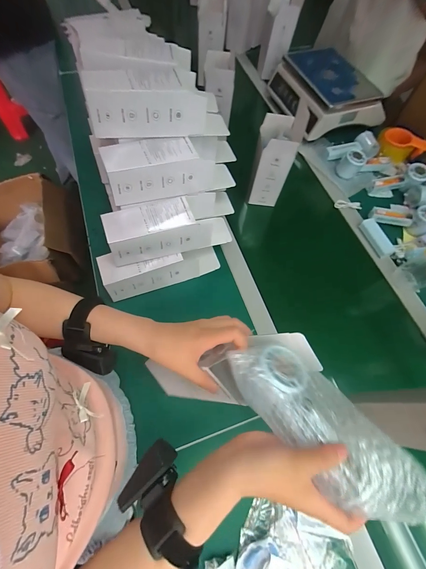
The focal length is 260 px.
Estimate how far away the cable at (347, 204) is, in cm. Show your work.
Edges: (333, 204), (360, 205)
True size ~ 7.3 cm
Size in pixels = sqrt((360 - 333)**2 + (205 - 204)**2) = 27 px
Distance from the camera = focal length * true size / size in pixels = 260 * 7.3 / 27 = 70.3 cm
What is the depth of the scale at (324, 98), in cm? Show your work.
Edges: (270, 95), (382, 95)
True size ~ 35.7 cm
Size in pixels = 382 - 270 = 112 px
Distance from the camera = focal length * true size / size in pixels = 260 * 35.7 / 112 = 82.9 cm
